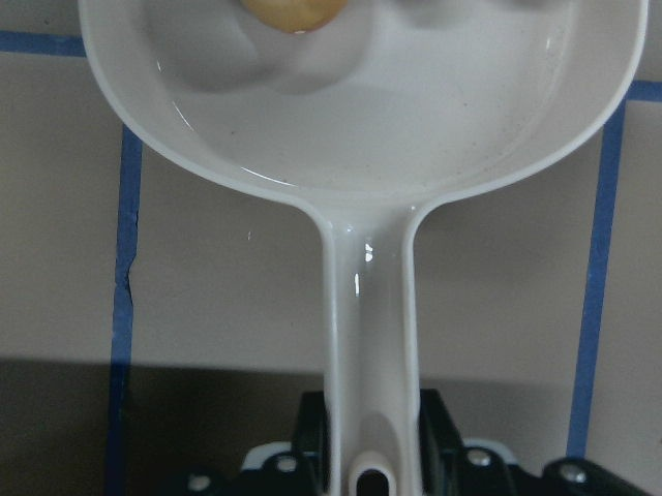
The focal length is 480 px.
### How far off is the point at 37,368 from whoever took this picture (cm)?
Roughly 24.9 centimeters from the viewpoint.

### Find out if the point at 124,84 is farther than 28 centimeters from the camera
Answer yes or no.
no

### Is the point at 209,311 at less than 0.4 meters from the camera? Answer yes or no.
yes

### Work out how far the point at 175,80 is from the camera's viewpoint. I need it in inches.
It's roughly 9.1 inches from the lens.

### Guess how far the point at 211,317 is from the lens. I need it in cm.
Maybe 25.0 centimeters.

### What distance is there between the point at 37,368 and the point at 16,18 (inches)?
Looks like 7.0 inches.

